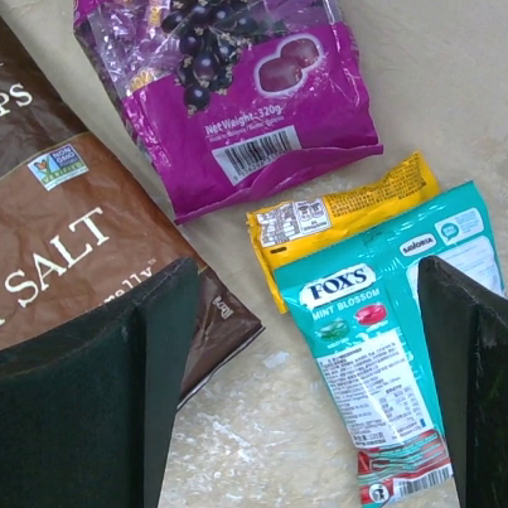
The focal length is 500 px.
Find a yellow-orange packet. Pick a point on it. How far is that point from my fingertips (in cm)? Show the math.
Where the fingertips would meet: pixel (307, 266), depth ≈ 15.0 cm
Yellow-orange packet: pixel (286, 231), depth ≈ 28.6 cm
Ahead = object depth − fingertip depth = 28.6 − 15.0 = 13.6 cm
Right of the fingertips ≈ -1.3 cm
Down from the fingertips ≈ -0.5 cm
Total distance = √(ahead² + right² + down²) = √(13.6² + (-1.3)² + (-0.5)²) = 13.7 cm
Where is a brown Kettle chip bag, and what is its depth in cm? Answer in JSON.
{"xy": [29, 228], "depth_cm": 25.0}
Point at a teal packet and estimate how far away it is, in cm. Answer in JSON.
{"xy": [348, 294], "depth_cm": 28.7}
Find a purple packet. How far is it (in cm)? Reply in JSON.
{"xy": [231, 62], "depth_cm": 25.7}
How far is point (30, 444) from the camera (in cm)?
6.2
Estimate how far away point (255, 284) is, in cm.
30.8
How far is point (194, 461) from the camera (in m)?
0.30
